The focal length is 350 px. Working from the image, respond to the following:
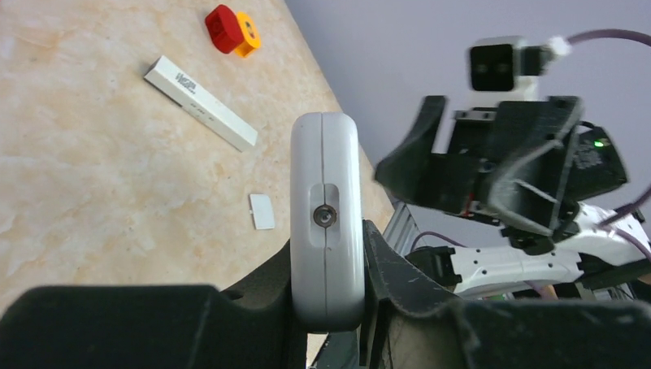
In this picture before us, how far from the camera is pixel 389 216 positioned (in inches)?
32.03

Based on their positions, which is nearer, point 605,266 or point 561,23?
point 605,266

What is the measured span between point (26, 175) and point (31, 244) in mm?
57

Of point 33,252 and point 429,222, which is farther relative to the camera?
point 429,222

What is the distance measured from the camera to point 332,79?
33.67 inches

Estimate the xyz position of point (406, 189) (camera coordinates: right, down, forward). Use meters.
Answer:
(0.065, 0.004, 0.281)

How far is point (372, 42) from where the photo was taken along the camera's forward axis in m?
0.788

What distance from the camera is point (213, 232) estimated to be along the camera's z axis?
0.412 m

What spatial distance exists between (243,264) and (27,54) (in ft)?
0.955

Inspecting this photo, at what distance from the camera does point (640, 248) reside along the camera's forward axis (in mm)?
442

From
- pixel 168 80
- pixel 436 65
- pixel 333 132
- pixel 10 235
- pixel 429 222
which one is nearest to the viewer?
pixel 333 132

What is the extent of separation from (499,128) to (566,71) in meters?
0.535

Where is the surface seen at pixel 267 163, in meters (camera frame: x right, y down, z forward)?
(-0.086, -0.031, 0.532)

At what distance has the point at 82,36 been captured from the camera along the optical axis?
366mm

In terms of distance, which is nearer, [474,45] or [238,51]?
[474,45]

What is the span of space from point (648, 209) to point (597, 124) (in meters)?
0.215

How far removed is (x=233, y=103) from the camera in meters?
0.518

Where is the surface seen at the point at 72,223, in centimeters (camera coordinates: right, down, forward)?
(-21.3, 3.3, 30.0)

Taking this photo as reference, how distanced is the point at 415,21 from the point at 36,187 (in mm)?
709

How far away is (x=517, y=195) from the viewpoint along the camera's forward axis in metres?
0.224

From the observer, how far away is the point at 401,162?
269 millimetres

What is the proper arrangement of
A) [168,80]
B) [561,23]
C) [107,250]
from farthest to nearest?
[561,23], [168,80], [107,250]

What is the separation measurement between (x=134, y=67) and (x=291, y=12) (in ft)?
1.747
